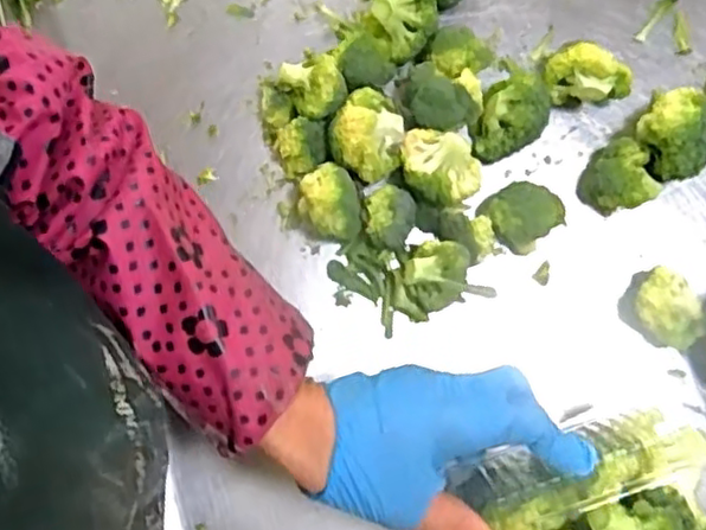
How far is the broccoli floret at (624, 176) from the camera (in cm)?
52.4
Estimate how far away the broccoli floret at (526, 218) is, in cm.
51.9
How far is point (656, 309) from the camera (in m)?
0.487
